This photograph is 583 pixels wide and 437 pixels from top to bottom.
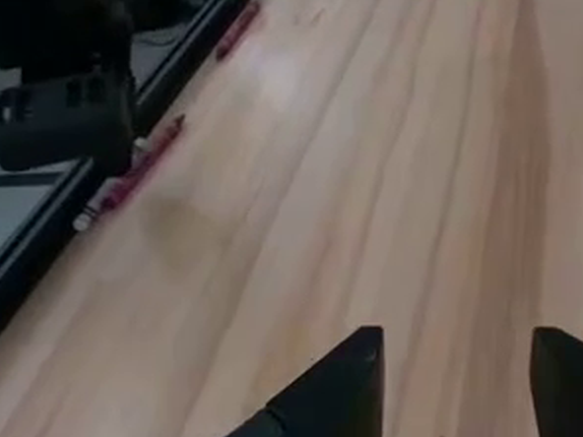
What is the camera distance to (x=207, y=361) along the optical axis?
296 millimetres

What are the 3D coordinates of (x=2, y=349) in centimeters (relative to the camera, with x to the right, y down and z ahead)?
(-14.3, 6.7, 35.2)

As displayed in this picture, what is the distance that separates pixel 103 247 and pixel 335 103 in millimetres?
169

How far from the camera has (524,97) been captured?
1.187 feet

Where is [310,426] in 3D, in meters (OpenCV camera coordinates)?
(0.002, 0.023, 0.069)

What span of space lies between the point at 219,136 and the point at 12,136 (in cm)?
16.8

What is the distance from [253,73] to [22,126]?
234mm

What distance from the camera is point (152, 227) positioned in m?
0.390

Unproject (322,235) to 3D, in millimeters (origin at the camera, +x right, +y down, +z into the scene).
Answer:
(17, 9, 333)

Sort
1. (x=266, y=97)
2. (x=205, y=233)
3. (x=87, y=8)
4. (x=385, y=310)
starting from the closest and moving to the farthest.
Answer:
1. (x=385, y=310)
2. (x=87, y=8)
3. (x=205, y=233)
4. (x=266, y=97)

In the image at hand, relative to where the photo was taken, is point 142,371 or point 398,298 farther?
point 142,371

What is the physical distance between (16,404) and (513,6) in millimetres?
395

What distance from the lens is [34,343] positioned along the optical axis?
346 millimetres

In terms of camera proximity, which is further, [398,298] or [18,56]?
[18,56]

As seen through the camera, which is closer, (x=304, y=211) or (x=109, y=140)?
(x=109, y=140)

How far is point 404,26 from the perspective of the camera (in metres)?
0.478

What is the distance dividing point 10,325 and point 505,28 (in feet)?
1.166

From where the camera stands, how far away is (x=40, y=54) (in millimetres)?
328

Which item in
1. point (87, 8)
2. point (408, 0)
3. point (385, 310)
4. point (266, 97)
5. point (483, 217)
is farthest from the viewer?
point (408, 0)

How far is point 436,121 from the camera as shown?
0.375 m

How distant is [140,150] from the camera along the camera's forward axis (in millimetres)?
458

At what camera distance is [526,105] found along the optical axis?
35.6cm

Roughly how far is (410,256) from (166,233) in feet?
0.492
